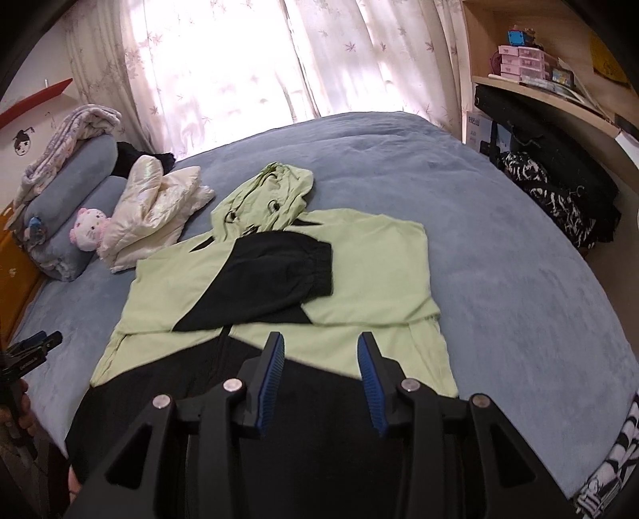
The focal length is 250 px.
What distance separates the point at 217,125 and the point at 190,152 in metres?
0.24

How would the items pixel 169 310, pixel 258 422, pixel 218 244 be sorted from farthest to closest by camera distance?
pixel 218 244
pixel 169 310
pixel 258 422

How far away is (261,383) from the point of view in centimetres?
7.8

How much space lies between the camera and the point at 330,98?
3.387ft

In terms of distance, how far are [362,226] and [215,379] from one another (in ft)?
1.10

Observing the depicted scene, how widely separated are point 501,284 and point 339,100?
1.21 metres

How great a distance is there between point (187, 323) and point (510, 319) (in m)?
0.46

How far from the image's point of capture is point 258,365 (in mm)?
89

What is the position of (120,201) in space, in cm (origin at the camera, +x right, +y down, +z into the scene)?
(-55.3, -20.3, 48.5)

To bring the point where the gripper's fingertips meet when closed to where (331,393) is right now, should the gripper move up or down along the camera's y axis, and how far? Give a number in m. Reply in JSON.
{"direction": "down", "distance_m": 0.081}

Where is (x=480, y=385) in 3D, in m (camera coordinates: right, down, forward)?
(0.167, 0.116, 0.197)

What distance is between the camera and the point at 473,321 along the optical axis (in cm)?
25.4

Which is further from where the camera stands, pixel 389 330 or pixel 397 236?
pixel 397 236

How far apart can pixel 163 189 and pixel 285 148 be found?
0.47m

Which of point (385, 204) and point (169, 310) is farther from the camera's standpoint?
point (385, 204)

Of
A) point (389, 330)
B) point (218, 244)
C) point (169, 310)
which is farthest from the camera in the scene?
point (218, 244)

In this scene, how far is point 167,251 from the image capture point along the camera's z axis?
48.7 centimetres

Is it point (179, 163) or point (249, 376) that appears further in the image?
point (179, 163)

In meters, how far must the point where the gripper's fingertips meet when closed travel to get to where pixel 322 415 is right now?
0.12

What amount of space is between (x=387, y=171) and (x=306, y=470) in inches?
24.07

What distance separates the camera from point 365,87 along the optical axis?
0.97 meters

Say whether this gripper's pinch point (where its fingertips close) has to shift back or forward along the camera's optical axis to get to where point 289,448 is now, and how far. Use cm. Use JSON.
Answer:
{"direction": "forward", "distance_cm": 5.3}

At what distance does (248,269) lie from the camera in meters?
0.38

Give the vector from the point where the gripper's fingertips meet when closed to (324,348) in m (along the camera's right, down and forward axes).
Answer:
(0.004, 0.047, 0.140)

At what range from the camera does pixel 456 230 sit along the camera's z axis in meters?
0.37

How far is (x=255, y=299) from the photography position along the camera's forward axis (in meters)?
0.34

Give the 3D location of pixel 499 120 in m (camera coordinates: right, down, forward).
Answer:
(0.729, -0.630, 0.646)
